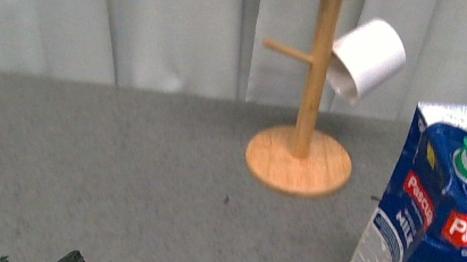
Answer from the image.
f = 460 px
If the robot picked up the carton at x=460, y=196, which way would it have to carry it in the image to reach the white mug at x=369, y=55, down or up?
Up.
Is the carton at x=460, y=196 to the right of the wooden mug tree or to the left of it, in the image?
Right.
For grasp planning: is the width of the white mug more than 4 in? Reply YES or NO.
NO.
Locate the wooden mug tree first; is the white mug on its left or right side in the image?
Right.
